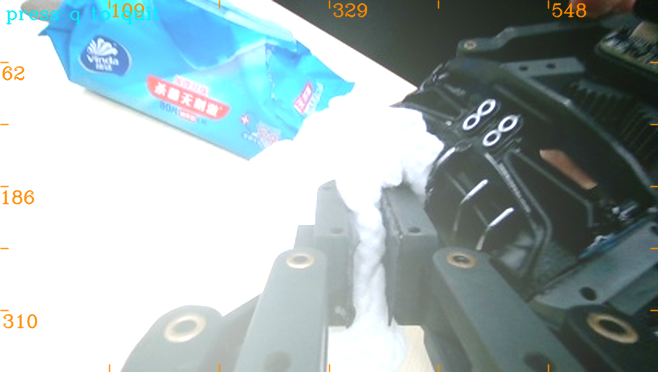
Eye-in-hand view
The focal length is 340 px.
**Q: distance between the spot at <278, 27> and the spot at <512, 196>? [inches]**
approx 9.2 inches

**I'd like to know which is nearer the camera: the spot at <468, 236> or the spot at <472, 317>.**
The nearer one is the spot at <472, 317>.

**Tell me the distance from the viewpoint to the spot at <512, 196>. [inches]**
Somewhere near 3.4 inches.

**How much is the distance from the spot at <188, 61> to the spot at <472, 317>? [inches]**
I'd say 9.5 inches.

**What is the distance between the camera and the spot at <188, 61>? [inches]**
I'd estimate 9.1 inches.

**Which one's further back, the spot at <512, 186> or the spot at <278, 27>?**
Looks like the spot at <278, 27>.

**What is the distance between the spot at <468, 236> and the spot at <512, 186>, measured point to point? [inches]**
About 0.7 inches.

